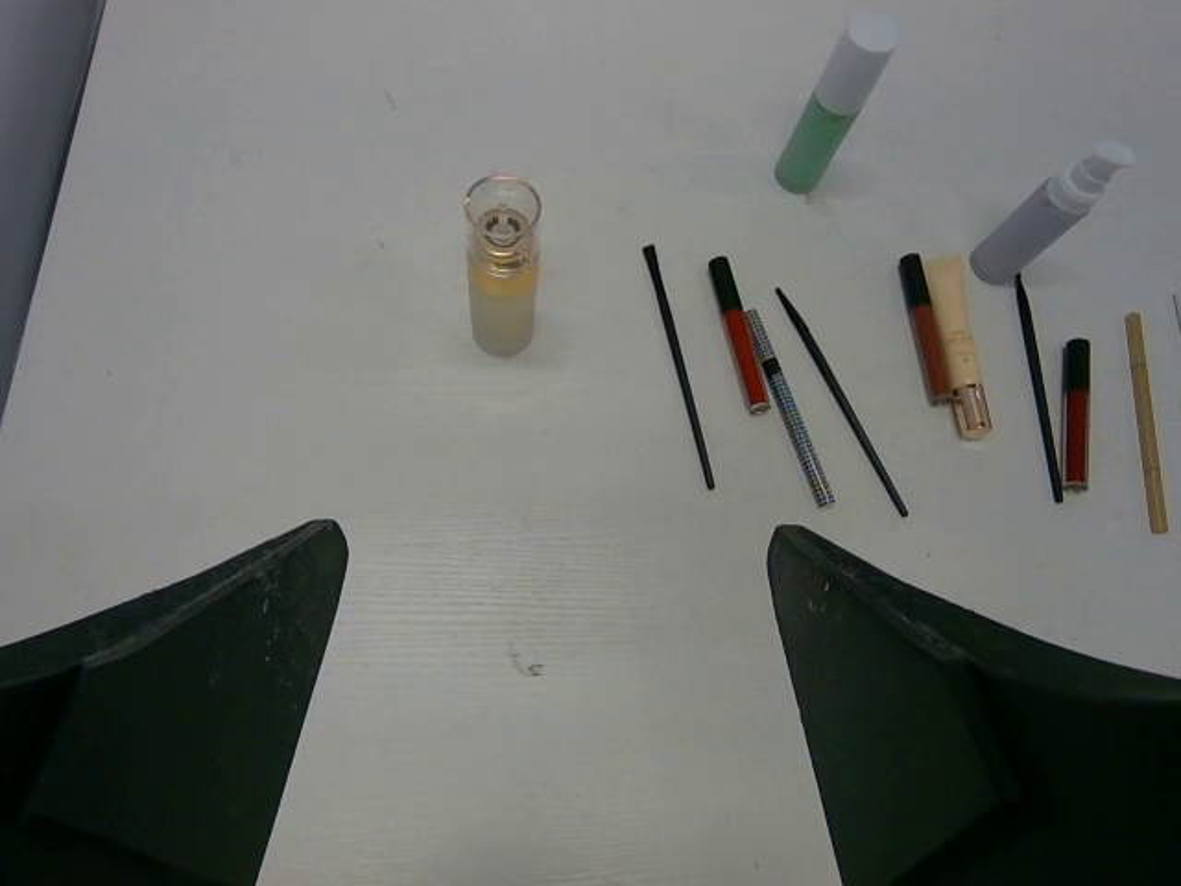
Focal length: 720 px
Planning a pinch grasp on the beige bottle at (x=502, y=203): how wide is it? In centimeters, please. Leave out the unit. 3.3
I want to know how far the beige tube at (x=945, y=272) is from the camera. In centimeters, please. Leave out the unit. 46.6
distance the beige tube at (x=945, y=272) and the thin black stick at (x=650, y=250)
In centimeters, please. Leave out the unit. 19.4
how far away is the gold stick at (x=1141, y=388) from the camera in this shot
In centimeters, please. Leave out the unit. 45.7
